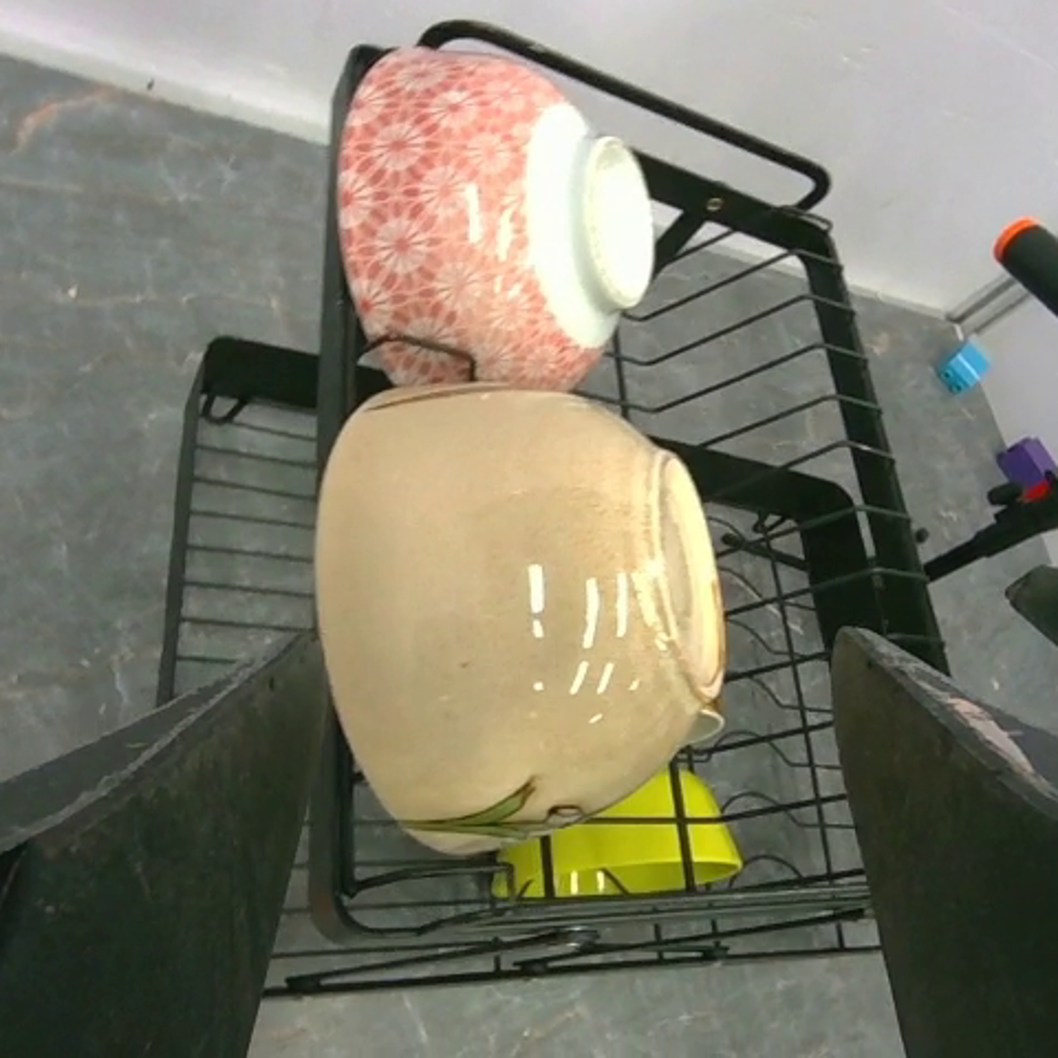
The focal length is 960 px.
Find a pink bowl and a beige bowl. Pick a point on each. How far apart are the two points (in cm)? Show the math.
Pink bowl: at (497, 225), depth: about 24.9 cm
Beige bowl: at (521, 629), depth: about 18.6 cm
Difference across the image: about 10.0 cm
Depth difference = 24.9 - 18.6 = 6.3 cm
Distance = sqrt(difference across the image^2 + depth difference^2) = sqrt(10.0^2 + 6.3^2) = 11.8 cm
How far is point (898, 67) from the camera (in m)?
0.681
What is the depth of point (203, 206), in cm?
54.2
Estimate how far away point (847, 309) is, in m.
0.376
